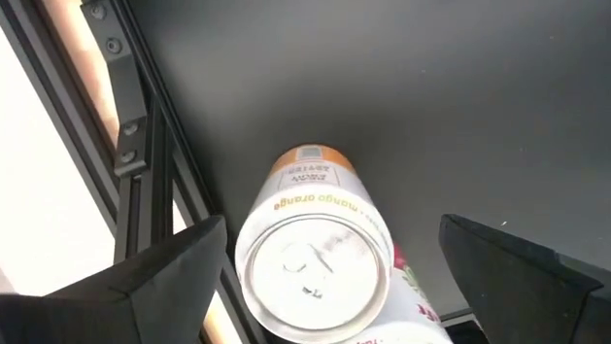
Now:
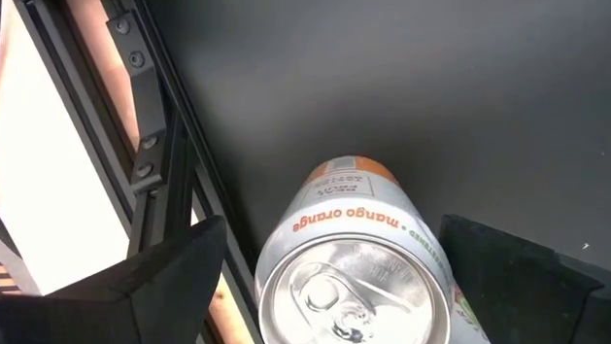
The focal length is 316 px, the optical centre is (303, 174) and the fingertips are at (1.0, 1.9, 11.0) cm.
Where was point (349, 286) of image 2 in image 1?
[315, 255]
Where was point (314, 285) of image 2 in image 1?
[288, 253]
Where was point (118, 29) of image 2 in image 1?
[93, 14]
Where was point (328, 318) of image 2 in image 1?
[297, 279]
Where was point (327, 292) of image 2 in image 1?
[299, 259]
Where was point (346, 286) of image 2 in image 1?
[313, 254]
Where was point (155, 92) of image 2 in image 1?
[135, 81]
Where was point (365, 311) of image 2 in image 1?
[326, 274]
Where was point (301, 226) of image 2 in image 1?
[281, 206]
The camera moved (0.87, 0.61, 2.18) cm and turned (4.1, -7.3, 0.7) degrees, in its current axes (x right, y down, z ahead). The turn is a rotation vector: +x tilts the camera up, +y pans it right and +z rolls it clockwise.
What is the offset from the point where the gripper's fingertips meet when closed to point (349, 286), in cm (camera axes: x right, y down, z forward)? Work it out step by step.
Same point in image 1: (315, 255)
Lens distortion: small
Without the rotation = (315, 255) rotated by (-4.1, 7.3, -0.7) degrees = (358, 280)
Shift in x = 358 - 349 = 9 px, too small to triangulate
Depth by eye: about 9.1 cm
Right of the camera = (x - centre x) * depth / focal length = (349 - 303) * 9.1 / 316 = 1.3 cm
Down from the camera = (y - centre y) * depth / focal length = (286 - 174) * 9.1 / 316 = 3.2 cm
From the fingertips = (right, down, depth) - fingertips = (1.3, 3.2, 9.1) - (1.0, 1.9, 11.0) = (0.3, 1.3, -1.9) cm
Is that point where the fingertips would close? yes
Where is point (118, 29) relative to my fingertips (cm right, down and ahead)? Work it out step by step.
Same point in image 1: (93, 14)
Lens distortion: small
Without the rotation = (93, 14) rotated by (-4.1, 7.3, -0.7) degrees = (151, 53)
Shift in x = 151 - 118 = 33 px
Pixels from centre = 151 - 303 = -152 px
Depth = (focal length * move right - pixels from centre * move ahead) / shift = (316 * 0.87 - (-152) * 2.18) / 33 = (274.92 - (-331.36)) / 33 = 606.28 / 33 = 18.4 cm
Right of the camera: about -11.0 cm
Down from the camera: about -8.6 cm
From the fingertips = (right, down, depth) - fingertips = (-11.0, -8.6, 18.4) - (1.0, 1.9, 11.0) = (-12.0, -10.5, 7.4) cm
Is that point where the fingertips would close? no
